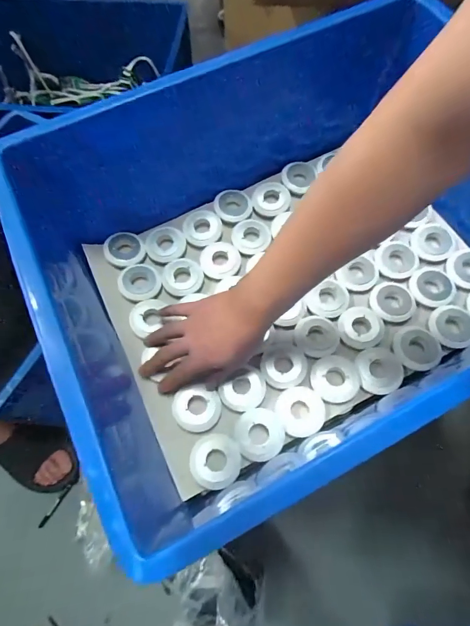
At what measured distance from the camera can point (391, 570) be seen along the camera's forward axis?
0.826 metres

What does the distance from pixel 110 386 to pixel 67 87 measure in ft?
3.355

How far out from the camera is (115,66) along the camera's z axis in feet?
3.345

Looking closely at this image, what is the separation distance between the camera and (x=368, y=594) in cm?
79.8

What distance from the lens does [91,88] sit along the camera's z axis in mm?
1056

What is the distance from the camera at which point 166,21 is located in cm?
88.9

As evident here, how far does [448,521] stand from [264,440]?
0.765 meters

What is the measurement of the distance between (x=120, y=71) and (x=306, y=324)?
99.6 centimetres

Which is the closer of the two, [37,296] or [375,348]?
[37,296]

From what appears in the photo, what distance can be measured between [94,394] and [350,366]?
31.1 cm

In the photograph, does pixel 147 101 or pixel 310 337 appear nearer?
pixel 147 101

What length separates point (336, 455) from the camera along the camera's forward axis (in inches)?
9.65

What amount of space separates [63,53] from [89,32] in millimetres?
116

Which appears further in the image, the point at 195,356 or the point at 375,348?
the point at 375,348

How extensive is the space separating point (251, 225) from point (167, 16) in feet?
2.357

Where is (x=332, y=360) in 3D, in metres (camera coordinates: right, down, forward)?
(0.122, 0.059, 0.446)

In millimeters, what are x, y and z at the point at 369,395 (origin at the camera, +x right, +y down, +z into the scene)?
(163, 100, 432)

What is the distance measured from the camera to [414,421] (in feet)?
0.810

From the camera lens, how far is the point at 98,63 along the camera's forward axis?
39.71 inches

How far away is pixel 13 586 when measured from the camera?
0.684m

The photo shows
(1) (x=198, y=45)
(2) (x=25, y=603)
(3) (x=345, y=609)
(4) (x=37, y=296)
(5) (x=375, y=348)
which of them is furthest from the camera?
(1) (x=198, y=45)

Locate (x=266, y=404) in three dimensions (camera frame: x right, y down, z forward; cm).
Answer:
(3.8, 10.9, 42.8)

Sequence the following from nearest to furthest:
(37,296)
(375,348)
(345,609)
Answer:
(37,296)
(375,348)
(345,609)
